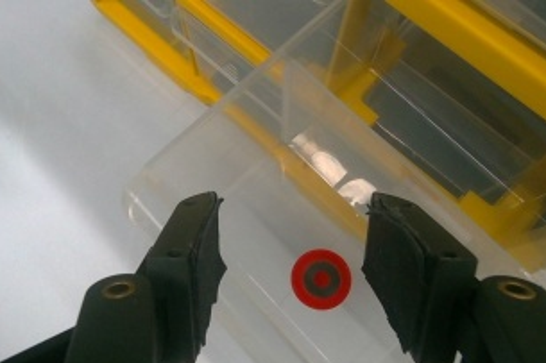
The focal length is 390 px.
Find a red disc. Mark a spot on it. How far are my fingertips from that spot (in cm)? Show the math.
Where the fingertips would meet: at (293, 237), depth ~ 11.2 cm
Red disc: at (323, 281), depth ~ 18.7 cm
Ahead = object depth - fingertip depth = 18.7 - 11.2 = 7.5 cm
Right of the fingertips ~ 2.0 cm
Down from the fingertips ~ 2.6 cm
Straight-line distance = sqrt(ahead**2 + right**2 + down**2) = sqrt(7.5**2 + 2.0**2 + 2.6**2) = 8.2 cm
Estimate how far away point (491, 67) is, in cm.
11.9
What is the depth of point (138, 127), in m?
0.345
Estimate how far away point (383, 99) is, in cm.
21.6
